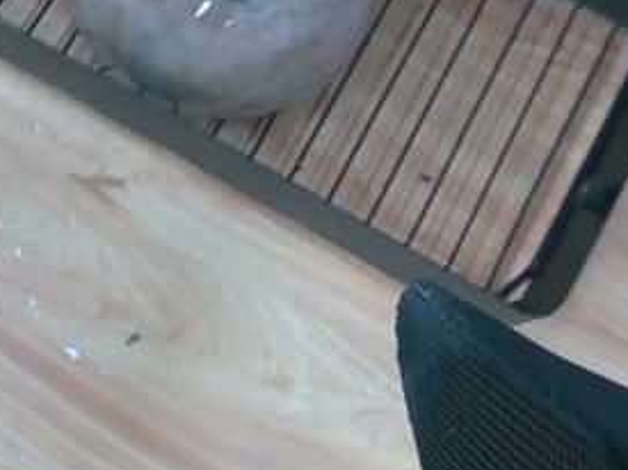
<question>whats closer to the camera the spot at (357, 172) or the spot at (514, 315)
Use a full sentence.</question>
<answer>Comparing the spot at (357, 172) and the spot at (514, 315), the smaller distance from the camera belongs to the spot at (514, 315).</answer>
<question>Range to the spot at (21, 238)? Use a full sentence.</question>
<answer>Measured from the camera, the spot at (21, 238) is 39.5 cm away.</answer>
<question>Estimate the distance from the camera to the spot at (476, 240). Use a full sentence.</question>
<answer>The camera is separated from the spot at (476, 240) by 43.1 cm.</answer>
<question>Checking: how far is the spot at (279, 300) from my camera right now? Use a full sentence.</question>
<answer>The z-distance from the camera to the spot at (279, 300) is 41.1 cm.</answer>
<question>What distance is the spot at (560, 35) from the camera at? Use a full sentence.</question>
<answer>The distance from the camera to the spot at (560, 35) is 45.7 cm.</answer>
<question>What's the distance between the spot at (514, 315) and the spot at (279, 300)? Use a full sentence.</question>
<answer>The Euclidean distance from the spot at (514, 315) to the spot at (279, 300) measures 9.4 cm.</answer>
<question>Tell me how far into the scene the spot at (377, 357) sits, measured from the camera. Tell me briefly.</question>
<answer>The depth of the spot at (377, 357) is 41.3 cm.</answer>
